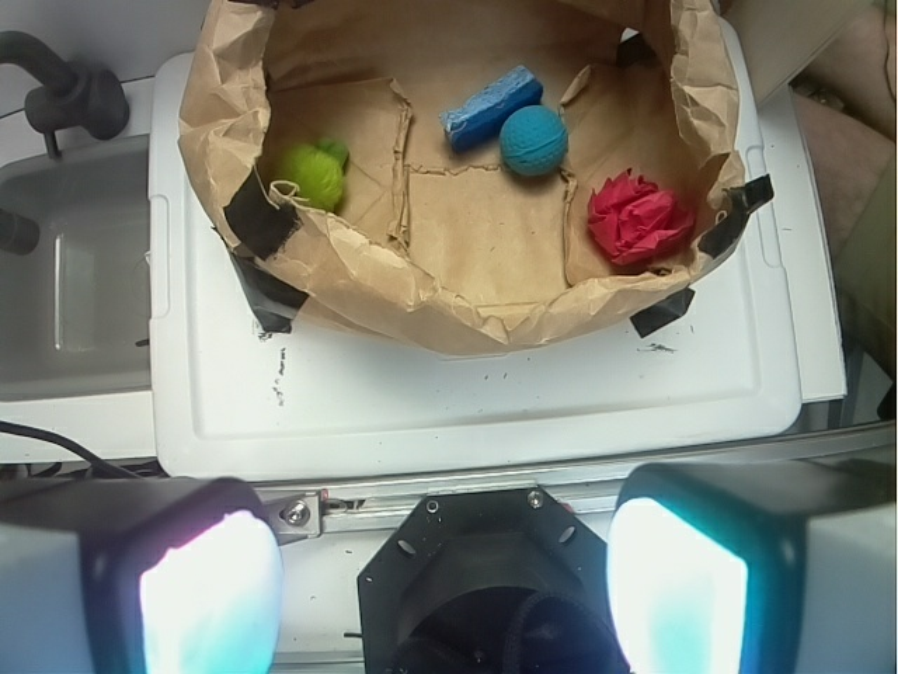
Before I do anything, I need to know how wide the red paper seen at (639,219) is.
0.055 m
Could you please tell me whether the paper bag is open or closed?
The paper bag is open.
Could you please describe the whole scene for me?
A brown paper bag with black tape on it sits on a white plastic surface, with a few colourful items inside. A grey sink with a dark tap is on the left, and part of a person can be seen at the right edge. Two glowing gripper fingers reach in at the bottom of the view.
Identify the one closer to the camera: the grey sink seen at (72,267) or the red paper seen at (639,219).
the red paper
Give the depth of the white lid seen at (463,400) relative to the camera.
0.289 m
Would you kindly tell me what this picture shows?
It shows a robot gripper's view of a brown paper bag holding several small colourful objects, next to a sink.
